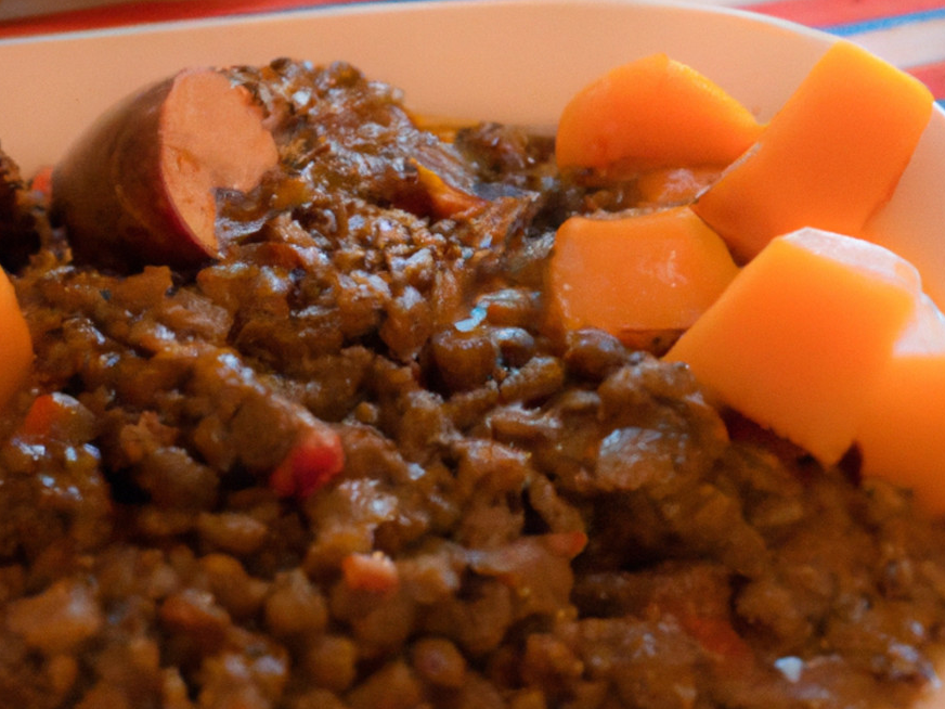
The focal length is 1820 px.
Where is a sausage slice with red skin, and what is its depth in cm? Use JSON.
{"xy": [160, 171], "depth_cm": 27.9}
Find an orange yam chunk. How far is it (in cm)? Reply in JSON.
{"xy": [804, 335], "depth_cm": 26.1}
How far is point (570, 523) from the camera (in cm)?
25.5
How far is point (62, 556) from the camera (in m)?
0.25
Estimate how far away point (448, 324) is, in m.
0.28
